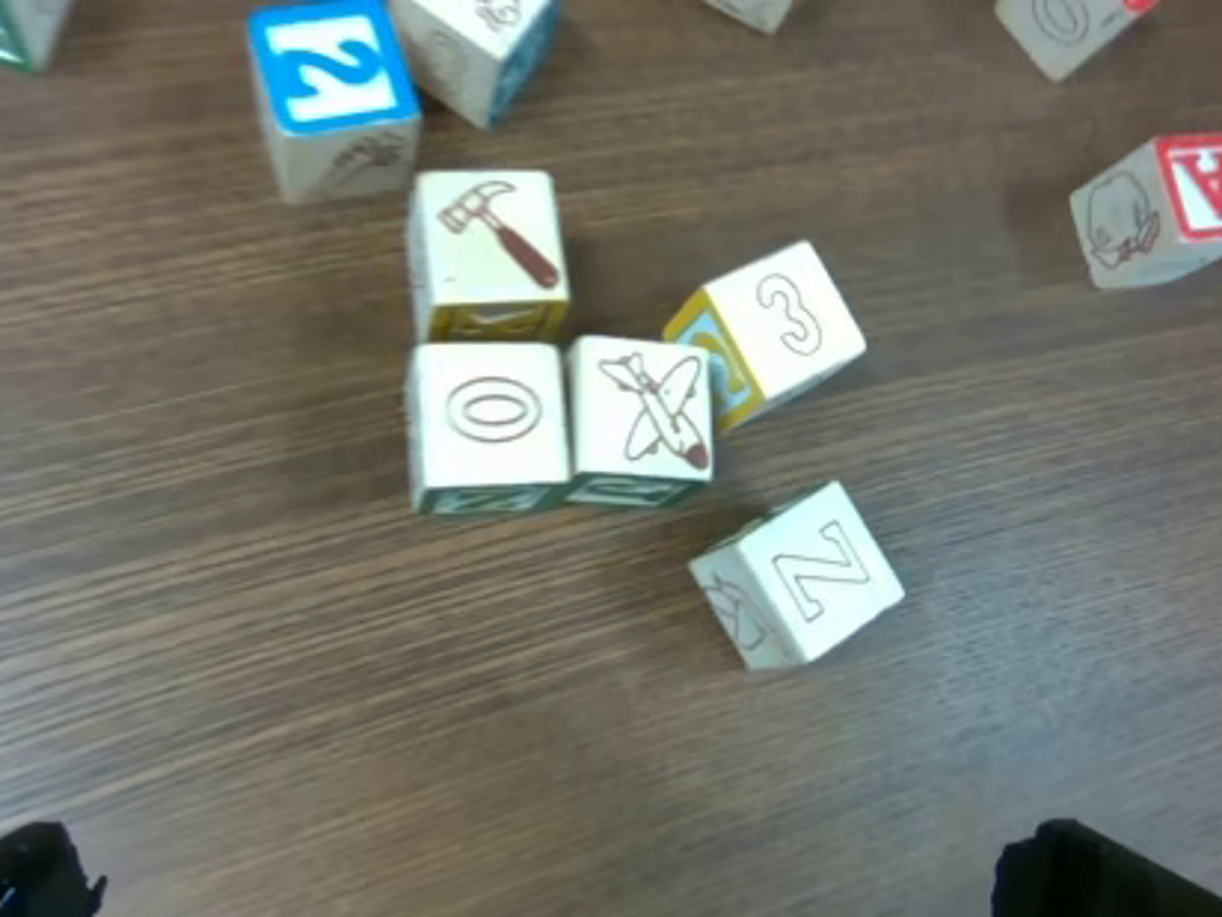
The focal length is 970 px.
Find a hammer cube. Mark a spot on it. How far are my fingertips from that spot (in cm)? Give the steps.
Where the fingertips would meet: pixel (545, 877), depth ≈ 9.5 cm
Hammer cube: pixel (484, 218), depth ≈ 20.6 cm
Ahead = object depth - fingertip depth = 20.6 - 9.5 = 11.1 cm
Right of the fingertips ≈ -1.4 cm
Down from the fingertips ≈ -10.2 cm
Total distance = √(ahead² + right² + down²) = √(11.1² + (-1.4)² + (-10.2)²) = 15.1 cm
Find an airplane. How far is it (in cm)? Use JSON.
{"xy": [662, 428], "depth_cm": 20.8}
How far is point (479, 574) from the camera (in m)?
0.223
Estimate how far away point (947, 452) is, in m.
0.257
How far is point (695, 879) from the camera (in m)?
0.222
